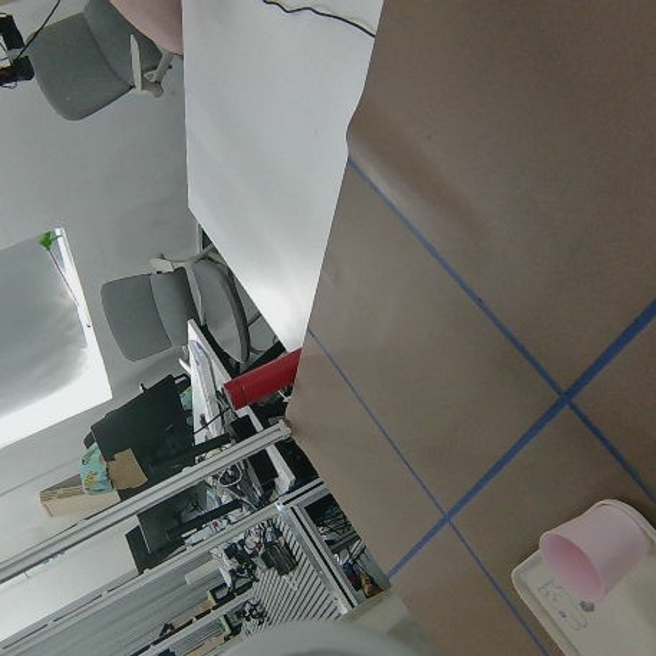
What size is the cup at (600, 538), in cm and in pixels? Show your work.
Real size ≈ 9.5 cm
Edge pixels: (558, 581), (625, 514)
Apparent size = √((625 − 558)² + (581 − 514)²) = 95 px
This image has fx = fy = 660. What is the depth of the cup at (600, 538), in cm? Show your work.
Depth = focal length × real size ÷ apparent size = 660 × 9.5 ÷ 95 = 66.0 cm
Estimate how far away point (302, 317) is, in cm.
146.5
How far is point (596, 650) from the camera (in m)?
0.818
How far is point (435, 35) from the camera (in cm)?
64.1
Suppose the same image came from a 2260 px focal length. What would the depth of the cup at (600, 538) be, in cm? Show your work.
Depth = focal length × real size ÷ apparent size = 2260 × 9.5 ÷ 95 = 226.0 cm
